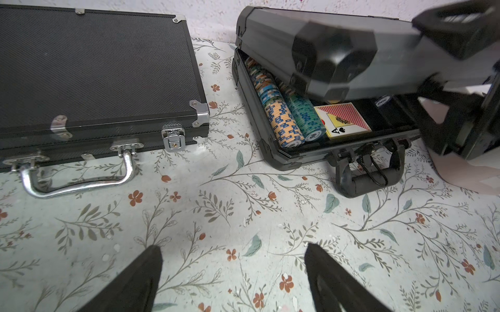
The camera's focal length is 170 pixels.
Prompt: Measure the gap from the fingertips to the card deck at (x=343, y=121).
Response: approx 0.274 m

